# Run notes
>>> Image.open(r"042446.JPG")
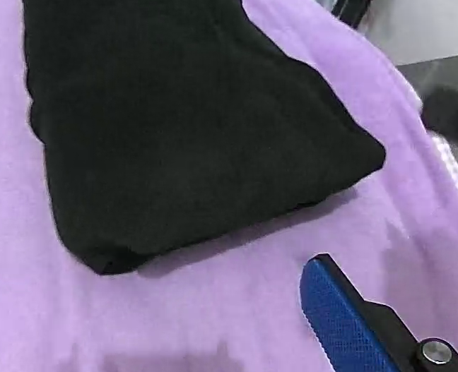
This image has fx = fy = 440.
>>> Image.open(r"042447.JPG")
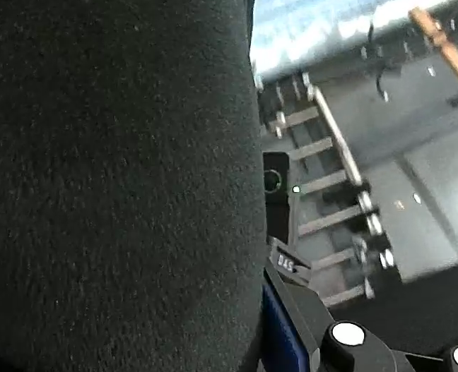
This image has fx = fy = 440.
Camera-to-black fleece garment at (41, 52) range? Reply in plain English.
From the look of it, the black fleece garment at (41, 52) is 2.5 inches from the camera.
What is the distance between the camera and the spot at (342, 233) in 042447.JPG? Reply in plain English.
Looking through the camera, the spot at (342, 233) in 042447.JPG is about 58.6 inches away.
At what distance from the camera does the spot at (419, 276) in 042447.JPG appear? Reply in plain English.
The scene depth at the spot at (419, 276) in 042447.JPG is 55.6 inches.
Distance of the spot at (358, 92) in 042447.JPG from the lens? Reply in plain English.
Relative to the camera, the spot at (358, 92) in 042447.JPG sits at a depth of 65.6 inches.
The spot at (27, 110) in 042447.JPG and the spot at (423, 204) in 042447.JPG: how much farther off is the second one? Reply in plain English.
How much farther the spot at (423, 204) in 042447.JPG is than the spot at (27, 110) in 042447.JPG from the camera: 56.5 inches.
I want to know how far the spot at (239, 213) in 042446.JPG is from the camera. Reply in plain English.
The spot at (239, 213) in 042446.JPG lies at roughly 12.7 inches from the camera.
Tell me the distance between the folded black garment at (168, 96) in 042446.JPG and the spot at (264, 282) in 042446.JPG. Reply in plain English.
Taking depth into account, the folded black garment at (168, 96) in 042446.JPG and the spot at (264, 282) in 042446.JPG are 6.8 inches apart.
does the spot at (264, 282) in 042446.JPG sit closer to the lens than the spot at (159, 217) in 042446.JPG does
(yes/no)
no
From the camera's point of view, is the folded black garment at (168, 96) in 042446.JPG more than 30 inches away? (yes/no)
no
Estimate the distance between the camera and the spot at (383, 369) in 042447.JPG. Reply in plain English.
The spot at (383, 369) in 042447.JPG is at a depth of 3.0 inches.
